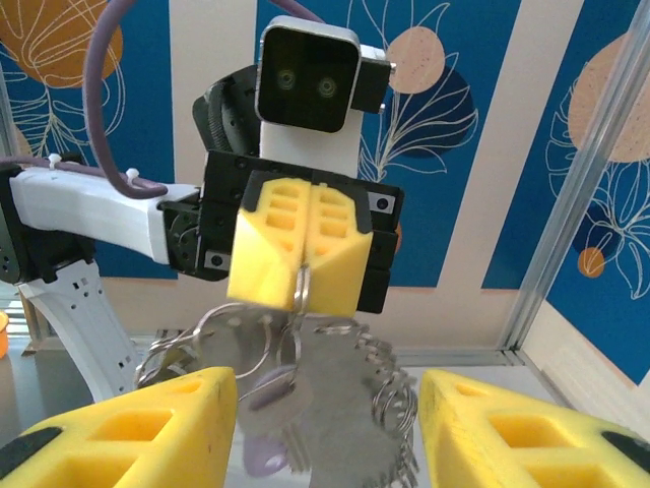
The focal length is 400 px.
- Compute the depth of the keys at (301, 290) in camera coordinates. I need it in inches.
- about 4.9 inches
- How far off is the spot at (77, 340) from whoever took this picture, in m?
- about 0.429 meters
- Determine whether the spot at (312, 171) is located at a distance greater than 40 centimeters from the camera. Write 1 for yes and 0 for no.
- 0
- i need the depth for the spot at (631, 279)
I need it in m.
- about 0.693 meters
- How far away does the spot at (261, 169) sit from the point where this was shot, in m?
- about 0.194 meters
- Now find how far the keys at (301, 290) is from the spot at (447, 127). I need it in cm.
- about 66.8 centimeters
